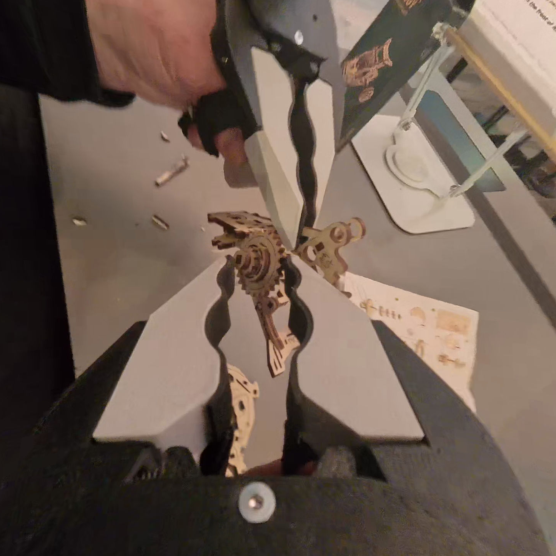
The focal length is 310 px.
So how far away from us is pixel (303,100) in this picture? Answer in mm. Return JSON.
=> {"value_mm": 183}
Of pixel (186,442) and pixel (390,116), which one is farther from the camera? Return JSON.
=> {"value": "pixel (390,116)"}
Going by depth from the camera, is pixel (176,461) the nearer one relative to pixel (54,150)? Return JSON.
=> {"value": true}
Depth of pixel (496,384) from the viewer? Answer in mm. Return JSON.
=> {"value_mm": 363}
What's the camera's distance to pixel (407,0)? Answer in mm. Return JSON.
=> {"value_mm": 355}
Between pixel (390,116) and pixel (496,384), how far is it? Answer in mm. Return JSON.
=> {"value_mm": 441}
